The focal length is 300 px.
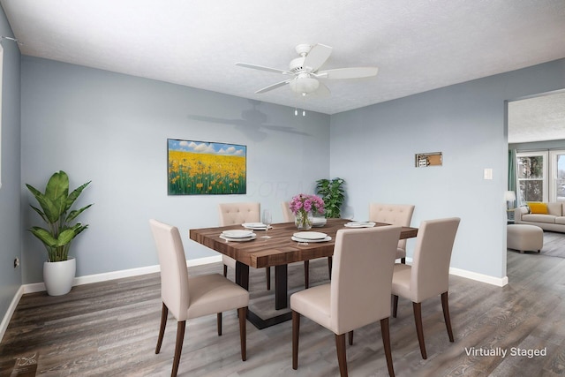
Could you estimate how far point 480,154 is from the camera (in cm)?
375

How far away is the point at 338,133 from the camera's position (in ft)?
18.7

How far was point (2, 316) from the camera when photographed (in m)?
2.29

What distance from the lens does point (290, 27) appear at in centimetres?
253

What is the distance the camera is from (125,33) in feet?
8.67

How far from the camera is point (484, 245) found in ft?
12.2

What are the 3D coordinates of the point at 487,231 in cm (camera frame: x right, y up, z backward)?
(255, -54, -370)

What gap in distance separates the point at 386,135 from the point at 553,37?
237 cm

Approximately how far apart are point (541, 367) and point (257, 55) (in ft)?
11.1

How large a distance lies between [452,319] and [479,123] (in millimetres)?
2484

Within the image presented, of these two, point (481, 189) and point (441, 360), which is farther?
point (481, 189)

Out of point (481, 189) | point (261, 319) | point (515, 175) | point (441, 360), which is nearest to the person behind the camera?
point (441, 360)

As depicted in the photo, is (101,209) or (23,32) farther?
(101,209)

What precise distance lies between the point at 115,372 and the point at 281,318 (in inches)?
48.3

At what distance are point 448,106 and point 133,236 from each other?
4479mm

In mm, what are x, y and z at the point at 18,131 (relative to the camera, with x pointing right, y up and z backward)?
(-2675, 582, -3029)

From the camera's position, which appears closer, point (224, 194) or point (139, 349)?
point (139, 349)

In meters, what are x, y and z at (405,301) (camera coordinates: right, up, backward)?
(1.23, -1.12, -2.97)

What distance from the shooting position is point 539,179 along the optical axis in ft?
28.5

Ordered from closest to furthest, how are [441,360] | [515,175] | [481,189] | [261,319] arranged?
[441,360] < [261,319] < [481,189] < [515,175]

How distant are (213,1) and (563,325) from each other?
3816 mm

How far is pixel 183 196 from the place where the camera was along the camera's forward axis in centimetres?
414

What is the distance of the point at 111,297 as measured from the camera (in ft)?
9.93
